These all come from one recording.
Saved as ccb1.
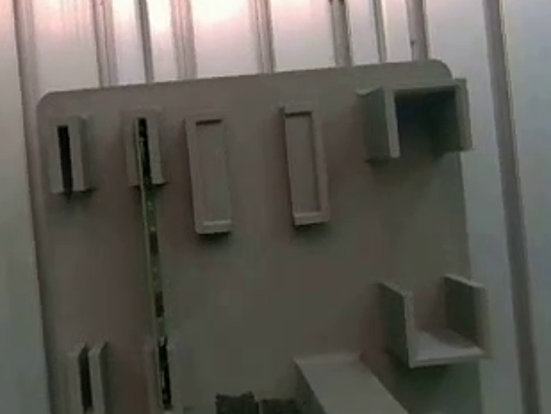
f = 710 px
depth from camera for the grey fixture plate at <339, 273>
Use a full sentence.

The depth of the grey fixture plate at <339, 273> is 14.0 in.

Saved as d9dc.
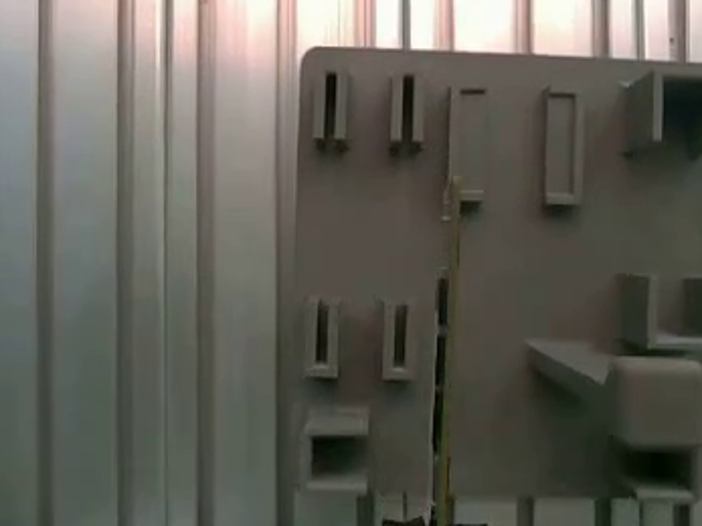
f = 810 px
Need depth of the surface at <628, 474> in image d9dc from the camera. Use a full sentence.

The surface at <628, 474> in image d9dc has a depth from the camera of 14.7 in.

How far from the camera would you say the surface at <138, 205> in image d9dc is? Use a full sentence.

The scene depth at the surface at <138, 205> in image d9dc is 15.8 in.

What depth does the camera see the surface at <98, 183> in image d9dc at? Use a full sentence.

Looking through the camera, the surface at <98, 183> in image d9dc is about 15.8 in away.

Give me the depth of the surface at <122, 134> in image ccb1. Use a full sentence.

In camera coordinates, the surface at <122, 134> in image ccb1 has a depth of 13.4 in.

